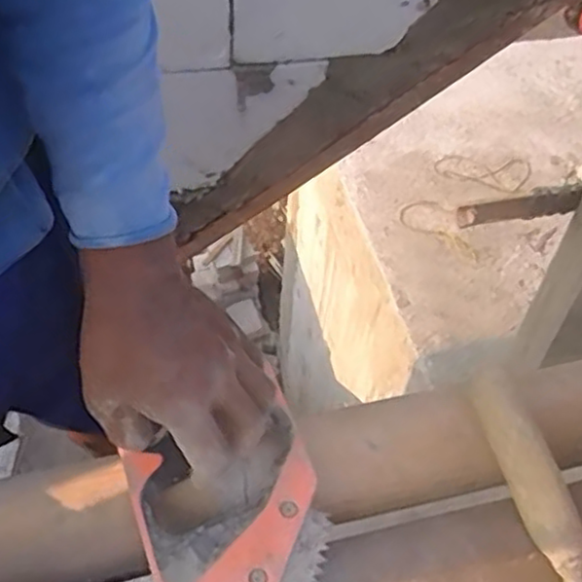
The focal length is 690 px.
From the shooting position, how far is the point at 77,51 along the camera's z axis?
338 millimetres

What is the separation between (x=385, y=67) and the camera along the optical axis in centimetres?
86.8

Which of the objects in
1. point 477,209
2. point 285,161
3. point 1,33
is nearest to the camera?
point 1,33

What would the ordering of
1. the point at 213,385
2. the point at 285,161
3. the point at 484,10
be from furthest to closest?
the point at 285,161
the point at 484,10
the point at 213,385

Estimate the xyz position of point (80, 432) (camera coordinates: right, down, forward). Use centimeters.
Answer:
(-25.1, 16.6, 84.5)

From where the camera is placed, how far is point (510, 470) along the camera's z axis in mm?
451

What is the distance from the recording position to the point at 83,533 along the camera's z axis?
44.3 centimetres

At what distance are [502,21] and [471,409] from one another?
1.953 feet

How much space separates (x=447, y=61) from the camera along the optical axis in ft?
2.85

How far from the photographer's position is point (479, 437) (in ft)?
1.58

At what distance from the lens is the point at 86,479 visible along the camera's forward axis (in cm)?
46.2

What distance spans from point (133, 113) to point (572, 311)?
52.56 inches

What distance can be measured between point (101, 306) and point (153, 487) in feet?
0.44

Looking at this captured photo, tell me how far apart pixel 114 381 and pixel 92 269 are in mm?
60

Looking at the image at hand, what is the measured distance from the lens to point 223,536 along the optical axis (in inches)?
16.53

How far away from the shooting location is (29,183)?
0.46 meters

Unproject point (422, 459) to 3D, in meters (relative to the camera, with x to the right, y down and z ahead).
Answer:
(0.091, 0.114, 0.487)

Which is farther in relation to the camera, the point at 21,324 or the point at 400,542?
the point at 21,324

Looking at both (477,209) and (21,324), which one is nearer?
(21,324)

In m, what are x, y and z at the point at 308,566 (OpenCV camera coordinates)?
(0.010, 0.160, 0.422)

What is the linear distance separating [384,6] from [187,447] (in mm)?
623

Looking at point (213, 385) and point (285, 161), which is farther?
point (285, 161)

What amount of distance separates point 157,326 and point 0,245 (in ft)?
0.52
